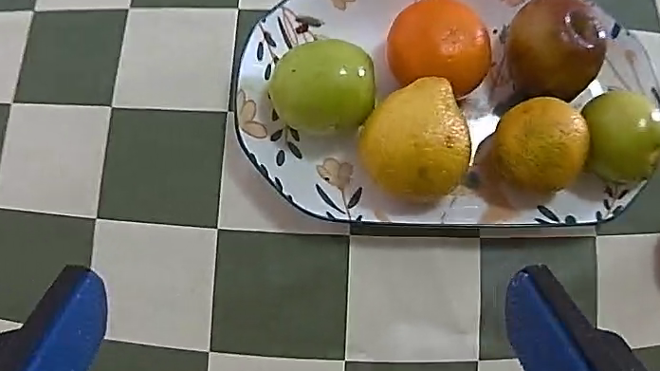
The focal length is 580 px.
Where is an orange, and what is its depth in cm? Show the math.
Pixel: (437, 36)
Edges: (388, 33), (492, 56)
Span in the image = √((492 - 388)² + (56 - 33)²) = 107 px
Physical span ≈ 6.3 cm
Depth = focal length · physical span / span in the image = 580 · 6.3 / 107 = 34.1 cm
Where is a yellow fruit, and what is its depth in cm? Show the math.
Pixel: (416, 139)
Edges: (393, 93), (437, 197)
Span in the image = √((437 - 393)² + (197 - 93)²) = 113 px
Physical span ≈ 6.0 cm
Depth = focal length · physical span / span in the image = 580 · 6.0 / 113 = 30.8 cm
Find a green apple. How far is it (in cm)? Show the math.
Pixel: (321, 87)
Edges: (268, 85), (375, 85)
Span in the image = 375 - 268 = 107 px
Physical span ≈ 5.9 cm
Depth = focal length · physical span / span in the image = 580 · 5.9 / 107 = 32.0 cm
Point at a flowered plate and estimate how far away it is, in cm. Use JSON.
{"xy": [321, 174], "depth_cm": 34.7}
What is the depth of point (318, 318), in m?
0.328
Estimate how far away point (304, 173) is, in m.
0.343
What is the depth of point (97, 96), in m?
0.381
